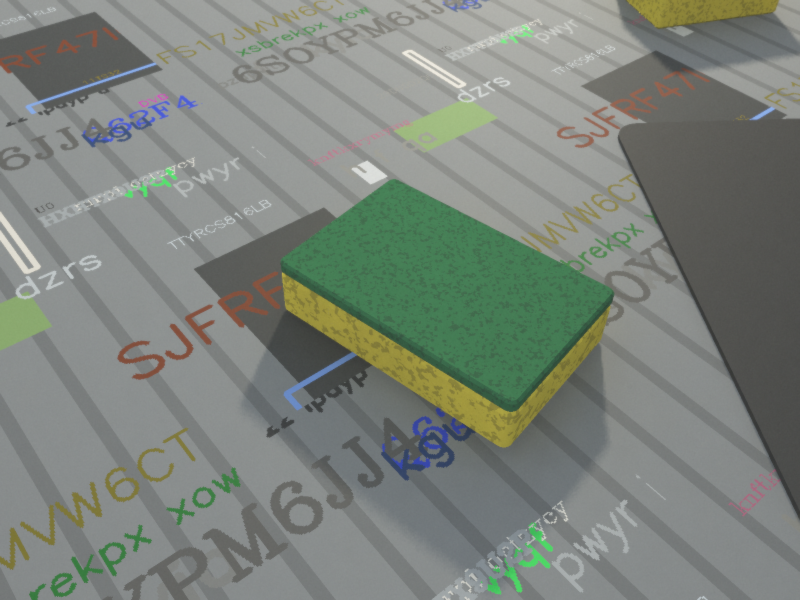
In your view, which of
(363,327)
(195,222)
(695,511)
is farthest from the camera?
(195,222)

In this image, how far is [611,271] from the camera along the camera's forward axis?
0.357 metres

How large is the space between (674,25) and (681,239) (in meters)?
0.215

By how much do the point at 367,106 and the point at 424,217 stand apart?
0.135 m

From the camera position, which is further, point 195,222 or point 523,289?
point 195,222

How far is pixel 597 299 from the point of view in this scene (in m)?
0.305

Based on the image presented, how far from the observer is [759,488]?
0.281 metres

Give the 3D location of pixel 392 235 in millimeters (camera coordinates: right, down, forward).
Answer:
(-3, -26, 328)

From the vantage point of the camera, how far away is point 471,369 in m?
0.279

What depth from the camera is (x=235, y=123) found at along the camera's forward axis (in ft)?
1.417

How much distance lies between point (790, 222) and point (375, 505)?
24.3cm

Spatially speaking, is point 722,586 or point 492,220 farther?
point 492,220

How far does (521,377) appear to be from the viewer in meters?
0.277

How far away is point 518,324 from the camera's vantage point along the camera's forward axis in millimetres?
295

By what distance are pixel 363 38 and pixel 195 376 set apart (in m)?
0.276

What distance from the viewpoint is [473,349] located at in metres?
0.286

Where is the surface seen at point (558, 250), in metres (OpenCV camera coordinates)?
(0.072, -0.022, 0.366)
